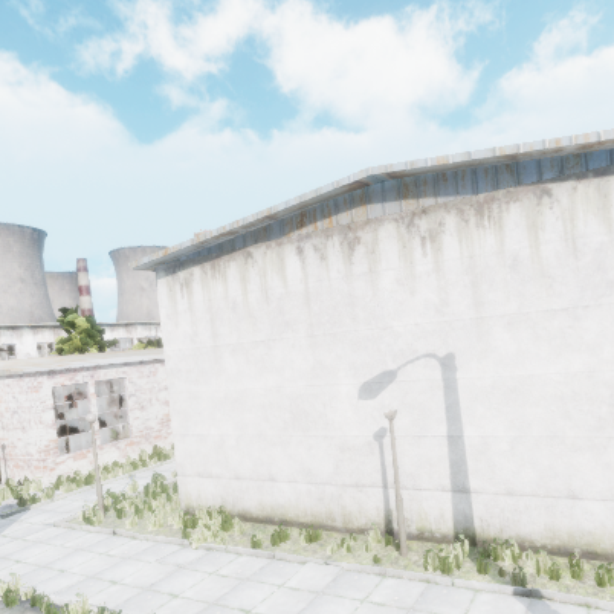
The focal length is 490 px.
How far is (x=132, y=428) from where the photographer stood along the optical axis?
26.2 m

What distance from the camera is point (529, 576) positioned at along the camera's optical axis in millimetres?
8893

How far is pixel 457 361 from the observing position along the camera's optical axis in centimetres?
1083

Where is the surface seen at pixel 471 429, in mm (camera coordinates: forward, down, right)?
(10620, 2820, 3774)

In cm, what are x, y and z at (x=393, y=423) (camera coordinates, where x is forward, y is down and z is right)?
(1088, 269, 200)

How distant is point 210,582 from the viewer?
1087 cm

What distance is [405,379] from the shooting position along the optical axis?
11.6 m

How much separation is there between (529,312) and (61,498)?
18891mm

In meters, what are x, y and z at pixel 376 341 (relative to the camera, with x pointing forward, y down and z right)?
(12.03, 0.87, 1.77)

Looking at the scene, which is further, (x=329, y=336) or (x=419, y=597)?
(x=329, y=336)

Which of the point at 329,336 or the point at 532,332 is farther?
the point at 329,336

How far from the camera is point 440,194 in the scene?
11.1 m

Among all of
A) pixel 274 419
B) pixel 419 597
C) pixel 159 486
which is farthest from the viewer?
pixel 159 486

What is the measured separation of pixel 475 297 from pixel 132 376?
68.4 ft

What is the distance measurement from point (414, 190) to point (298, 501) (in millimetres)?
8812

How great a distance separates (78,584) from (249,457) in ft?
16.2

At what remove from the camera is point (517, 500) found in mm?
9999

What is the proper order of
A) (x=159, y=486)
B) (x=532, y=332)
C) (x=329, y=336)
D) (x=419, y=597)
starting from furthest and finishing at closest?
(x=159, y=486), (x=329, y=336), (x=532, y=332), (x=419, y=597)

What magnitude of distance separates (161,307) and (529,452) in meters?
11.8

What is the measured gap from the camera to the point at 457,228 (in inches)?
429

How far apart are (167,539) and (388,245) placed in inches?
393

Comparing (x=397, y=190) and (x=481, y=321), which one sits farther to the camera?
(x=397, y=190)

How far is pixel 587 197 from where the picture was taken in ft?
30.7
